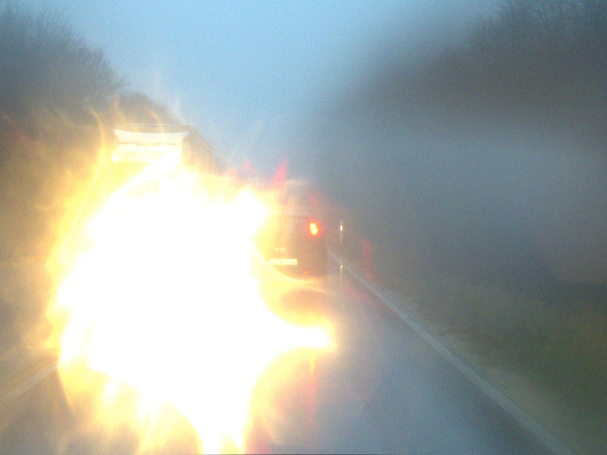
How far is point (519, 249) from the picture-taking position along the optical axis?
130 ft

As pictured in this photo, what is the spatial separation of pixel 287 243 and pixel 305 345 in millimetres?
1823

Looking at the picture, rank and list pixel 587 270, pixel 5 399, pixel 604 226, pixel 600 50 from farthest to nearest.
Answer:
pixel 600 50 → pixel 587 270 → pixel 604 226 → pixel 5 399

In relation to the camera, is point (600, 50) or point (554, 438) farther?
point (600, 50)

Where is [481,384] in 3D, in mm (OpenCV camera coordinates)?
(1543, 1358, 11314)

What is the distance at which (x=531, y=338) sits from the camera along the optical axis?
14.4 metres

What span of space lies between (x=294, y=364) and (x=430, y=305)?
4.15 meters

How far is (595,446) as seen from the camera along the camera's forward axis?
8559 mm

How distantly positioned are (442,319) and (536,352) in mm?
4194

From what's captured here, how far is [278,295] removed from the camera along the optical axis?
76.0 feet

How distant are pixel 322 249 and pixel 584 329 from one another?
823 centimetres

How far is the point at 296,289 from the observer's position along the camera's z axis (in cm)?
2325

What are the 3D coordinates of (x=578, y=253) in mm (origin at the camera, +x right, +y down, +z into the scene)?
(6548, 604, 30999)

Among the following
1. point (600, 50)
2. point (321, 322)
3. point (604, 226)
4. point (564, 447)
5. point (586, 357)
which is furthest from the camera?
point (600, 50)

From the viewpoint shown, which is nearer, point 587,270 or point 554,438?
point 554,438

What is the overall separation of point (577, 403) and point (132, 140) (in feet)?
110

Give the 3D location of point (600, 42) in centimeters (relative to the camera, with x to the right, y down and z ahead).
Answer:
(786, -487, 3445)

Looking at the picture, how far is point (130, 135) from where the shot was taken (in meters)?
42.6

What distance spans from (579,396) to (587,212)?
58.0 feet

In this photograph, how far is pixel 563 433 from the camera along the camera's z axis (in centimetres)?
893

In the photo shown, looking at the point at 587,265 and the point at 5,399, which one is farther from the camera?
the point at 587,265

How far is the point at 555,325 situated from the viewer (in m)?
15.8

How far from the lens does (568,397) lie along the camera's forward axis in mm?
10732
